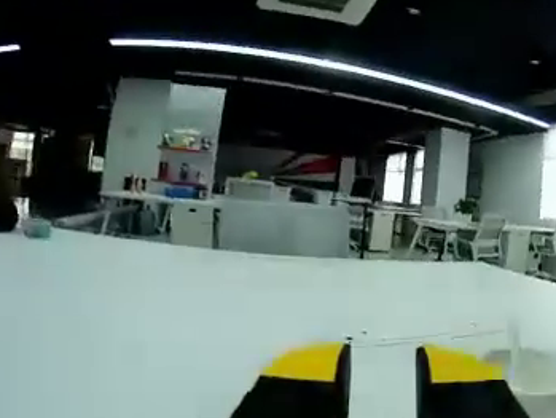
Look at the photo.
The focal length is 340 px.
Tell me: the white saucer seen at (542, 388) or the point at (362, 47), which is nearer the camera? The white saucer seen at (542, 388).
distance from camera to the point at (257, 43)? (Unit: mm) ~3703 millimetres.
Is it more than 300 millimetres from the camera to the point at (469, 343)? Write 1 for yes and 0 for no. 1
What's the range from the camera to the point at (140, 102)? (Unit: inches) ~205 inches.
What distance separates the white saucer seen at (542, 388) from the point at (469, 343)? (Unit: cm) ~27 centimetres.
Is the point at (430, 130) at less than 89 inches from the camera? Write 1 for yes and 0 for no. 0
